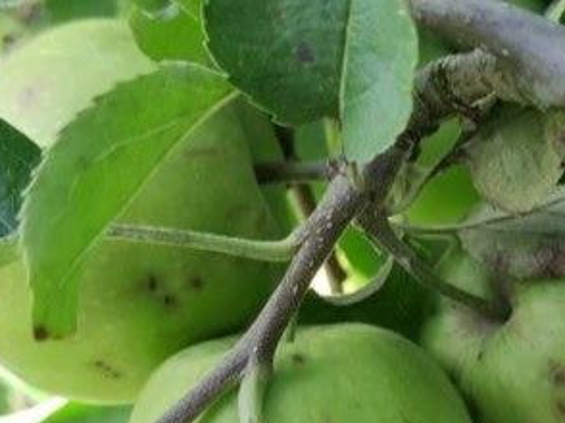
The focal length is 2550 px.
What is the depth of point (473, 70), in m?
0.453
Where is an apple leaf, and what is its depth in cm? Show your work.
Position in the image: (104, 177)
Edges: (33, 323), (181, 64)
Apparent size = √((181 − 33)² + (323 − 64)²) = 298 px
Physical size ≈ 5.2 cm
Depth = focal length × physical size ÷ apparent size = 2550 × 5.2 ÷ 298 = 44.5 cm
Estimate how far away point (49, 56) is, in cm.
50.4
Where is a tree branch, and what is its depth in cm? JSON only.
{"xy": [266, 323], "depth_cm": 46.4}
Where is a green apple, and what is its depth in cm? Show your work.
Position in the image: (122, 273)
Edges: (98, 20), (133, 397)
Apparent size = √((133 − 98)² + (397 − 20)²) = 379 px
Physical size ≈ 7.4 cm
Depth = focal length × physical size ÷ apparent size = 2550 × 7.4 ÷ 379 = 49.8 cm
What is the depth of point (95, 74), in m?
0.499
